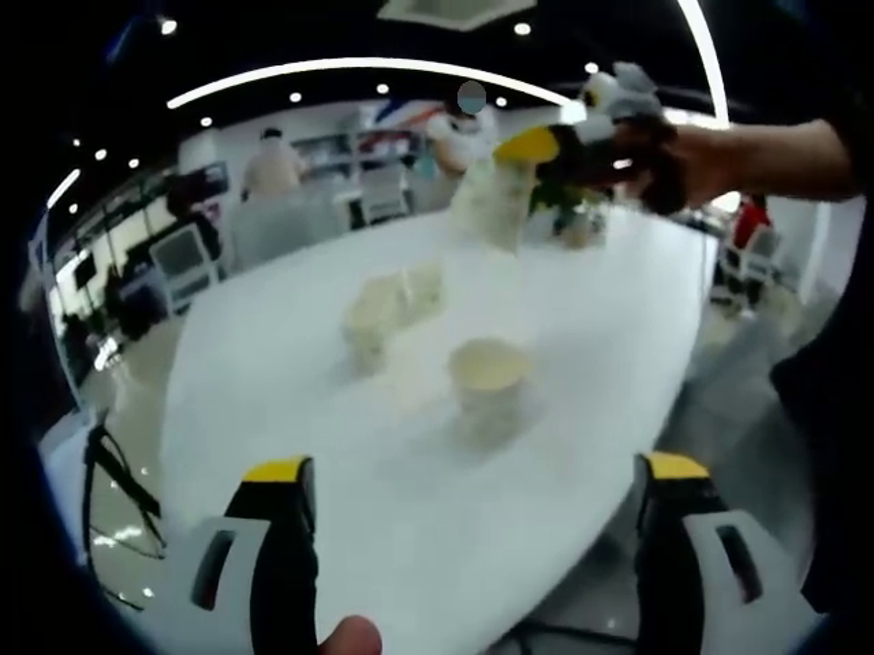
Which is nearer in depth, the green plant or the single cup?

single cup

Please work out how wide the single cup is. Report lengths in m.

0.059

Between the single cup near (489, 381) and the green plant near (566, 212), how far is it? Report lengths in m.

0.765

